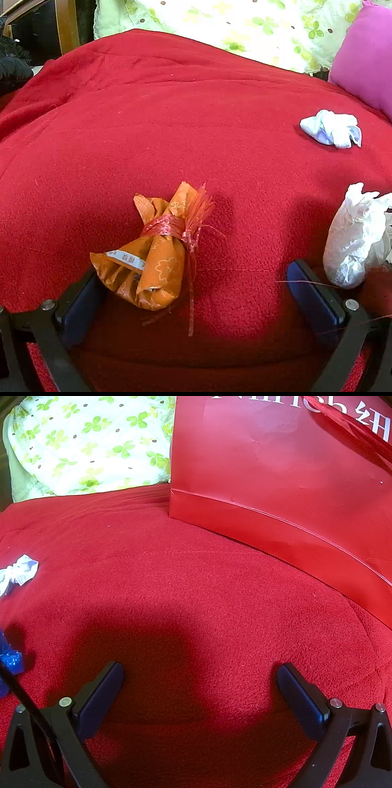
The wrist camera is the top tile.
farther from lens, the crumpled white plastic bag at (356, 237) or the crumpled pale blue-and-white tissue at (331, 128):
The crumpled pale blue-and-white tissue.
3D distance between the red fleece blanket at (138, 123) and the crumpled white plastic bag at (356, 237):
8 in.
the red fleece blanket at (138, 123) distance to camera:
8 in.
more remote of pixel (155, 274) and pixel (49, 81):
Pixel (49, 81).
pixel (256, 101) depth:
10 in.
